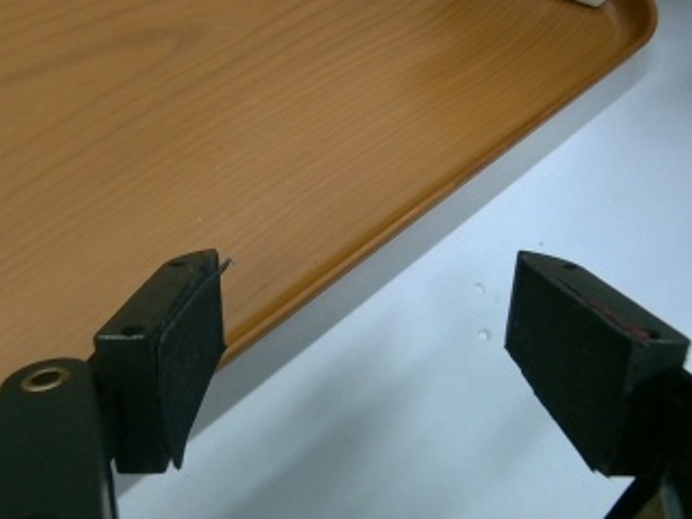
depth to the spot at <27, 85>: 169mm
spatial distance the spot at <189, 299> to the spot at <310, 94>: 125mm
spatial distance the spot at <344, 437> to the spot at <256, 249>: 63mm
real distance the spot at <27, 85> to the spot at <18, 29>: 31mm
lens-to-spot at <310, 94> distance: 180mm
